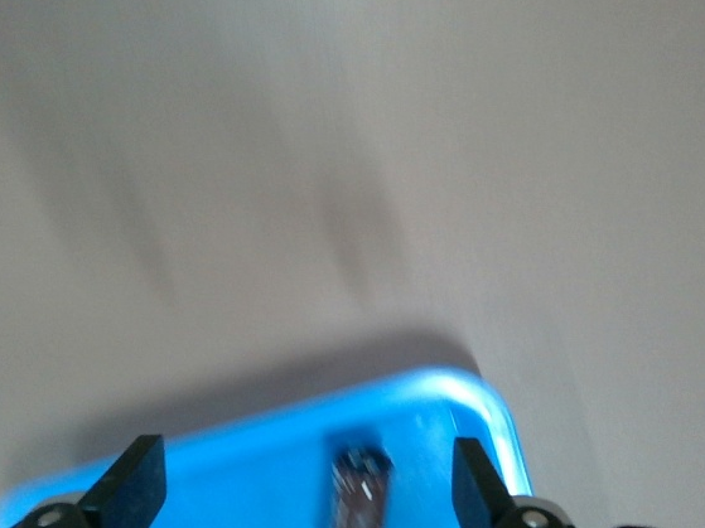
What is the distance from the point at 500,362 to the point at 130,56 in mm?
231

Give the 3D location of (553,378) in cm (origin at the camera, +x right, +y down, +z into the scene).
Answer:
(10.2, 5.9, 25.0)

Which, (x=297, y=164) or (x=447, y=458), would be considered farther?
(x=447, y=458)

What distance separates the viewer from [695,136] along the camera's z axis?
0.23m

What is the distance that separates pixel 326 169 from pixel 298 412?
11.3cm

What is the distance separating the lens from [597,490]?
0.26 meters

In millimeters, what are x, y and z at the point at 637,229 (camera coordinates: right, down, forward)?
(138, -16, 239)

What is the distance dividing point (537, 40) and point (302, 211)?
13.3 centimetres

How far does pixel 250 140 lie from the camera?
0.23m

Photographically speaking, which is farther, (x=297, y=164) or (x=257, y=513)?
(x=257, y=513)

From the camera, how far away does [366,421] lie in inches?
9.76

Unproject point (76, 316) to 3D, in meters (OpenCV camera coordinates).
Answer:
(-0.140, 0.027, 0.242)

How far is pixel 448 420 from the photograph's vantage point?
249 mm

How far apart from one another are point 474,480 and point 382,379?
0.13 meters

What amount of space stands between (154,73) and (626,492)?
320 millimetres

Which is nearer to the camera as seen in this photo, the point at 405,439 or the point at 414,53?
the point at 414,53

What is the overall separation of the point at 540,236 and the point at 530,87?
6.9cm

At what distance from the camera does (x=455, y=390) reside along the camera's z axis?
0.21 m

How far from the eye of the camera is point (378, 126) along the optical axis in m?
0.23

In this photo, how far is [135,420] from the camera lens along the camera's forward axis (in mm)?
250

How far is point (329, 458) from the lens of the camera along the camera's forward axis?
250 mm
